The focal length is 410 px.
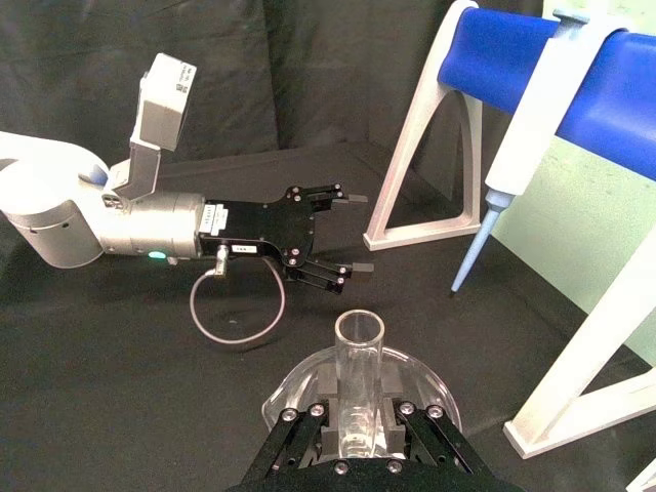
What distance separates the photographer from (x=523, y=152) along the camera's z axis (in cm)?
28.0

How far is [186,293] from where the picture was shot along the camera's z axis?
17.33 inches

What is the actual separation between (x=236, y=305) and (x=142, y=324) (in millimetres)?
93

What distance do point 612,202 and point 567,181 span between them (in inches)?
3.63

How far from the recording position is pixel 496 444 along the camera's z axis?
0.309 meters

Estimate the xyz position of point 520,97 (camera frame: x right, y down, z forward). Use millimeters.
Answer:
(150, -116, 311)

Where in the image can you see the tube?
(360,358)

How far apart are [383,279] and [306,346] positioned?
0.131 m

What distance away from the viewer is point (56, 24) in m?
0.564

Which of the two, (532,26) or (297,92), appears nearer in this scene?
(532,26)

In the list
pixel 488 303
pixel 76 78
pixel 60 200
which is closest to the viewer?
pixel 60 200

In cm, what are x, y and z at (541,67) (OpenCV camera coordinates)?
(13.8, -11.6, 25.8)

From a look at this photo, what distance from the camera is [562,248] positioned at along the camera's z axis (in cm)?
77.9

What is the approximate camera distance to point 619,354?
1.227 ft

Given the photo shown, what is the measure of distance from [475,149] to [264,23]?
399 mm

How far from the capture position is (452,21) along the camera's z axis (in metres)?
0.387

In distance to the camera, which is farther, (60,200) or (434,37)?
(434,37)

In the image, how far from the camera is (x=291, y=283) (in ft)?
1.494
